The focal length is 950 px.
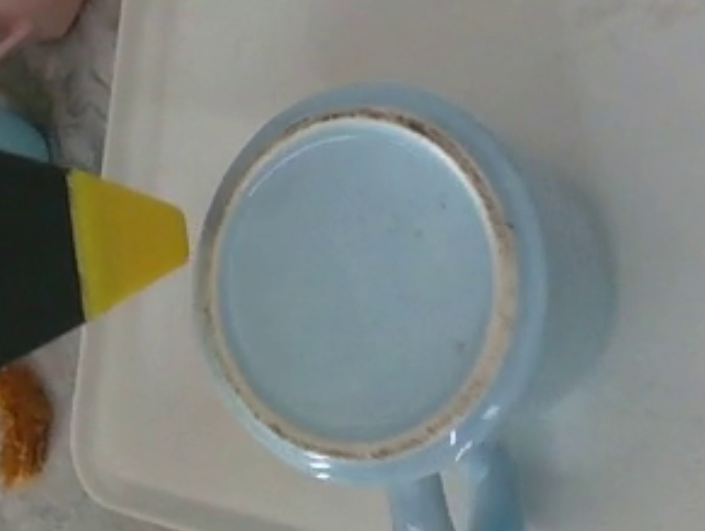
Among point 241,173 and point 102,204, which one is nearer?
point 102,204

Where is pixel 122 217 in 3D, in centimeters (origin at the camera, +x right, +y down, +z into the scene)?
(-5.6, -1.2, 22.5)

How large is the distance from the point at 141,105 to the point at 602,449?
27.0 cm

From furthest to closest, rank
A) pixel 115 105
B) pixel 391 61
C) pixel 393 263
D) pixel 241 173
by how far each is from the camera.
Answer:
pixel 115 105
pixel 391 61
pixel 241 173
pixel 393 263

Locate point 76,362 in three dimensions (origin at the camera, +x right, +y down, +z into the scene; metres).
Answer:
(-0.136, 0.048, 0.457)

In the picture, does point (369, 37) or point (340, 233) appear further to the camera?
point (369, 37)

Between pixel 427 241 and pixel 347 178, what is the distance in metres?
0.028

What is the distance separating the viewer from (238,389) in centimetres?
25.3

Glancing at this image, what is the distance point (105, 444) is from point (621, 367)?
247mm

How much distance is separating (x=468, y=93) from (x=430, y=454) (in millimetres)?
155

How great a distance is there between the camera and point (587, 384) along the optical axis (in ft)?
0.966

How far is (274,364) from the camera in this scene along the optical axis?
250 millimetres

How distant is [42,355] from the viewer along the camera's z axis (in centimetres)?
47.5

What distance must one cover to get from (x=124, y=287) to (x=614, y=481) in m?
0.156

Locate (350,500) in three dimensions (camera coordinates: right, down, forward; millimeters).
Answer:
(-1, 85, 343)

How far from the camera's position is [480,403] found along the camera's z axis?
21.7 cm

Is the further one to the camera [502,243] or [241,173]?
[241,173]

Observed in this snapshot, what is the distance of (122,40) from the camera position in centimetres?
44.7

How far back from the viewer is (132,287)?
0.228 m

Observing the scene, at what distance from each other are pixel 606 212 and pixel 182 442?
20.4 centimetres

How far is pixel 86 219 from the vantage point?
0.709 feet

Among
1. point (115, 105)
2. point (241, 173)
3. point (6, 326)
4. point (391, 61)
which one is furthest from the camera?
point (115, 105)

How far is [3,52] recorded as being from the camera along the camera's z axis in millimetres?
450
